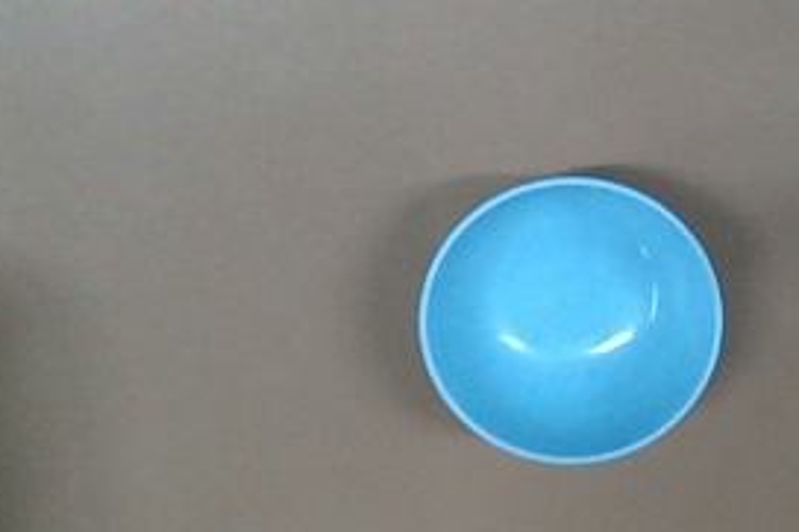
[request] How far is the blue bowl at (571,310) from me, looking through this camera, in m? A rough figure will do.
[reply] Its depth is about 0.56 m.
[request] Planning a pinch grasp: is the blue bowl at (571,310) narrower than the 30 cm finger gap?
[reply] yes
